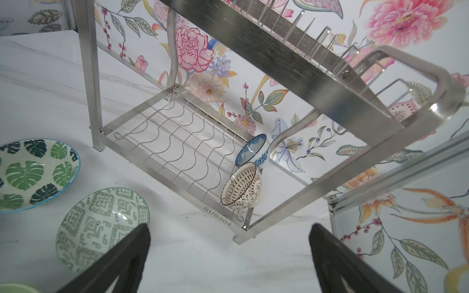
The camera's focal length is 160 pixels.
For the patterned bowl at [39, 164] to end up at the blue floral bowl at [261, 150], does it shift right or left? right
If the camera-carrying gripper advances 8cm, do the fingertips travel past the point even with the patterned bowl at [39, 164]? no
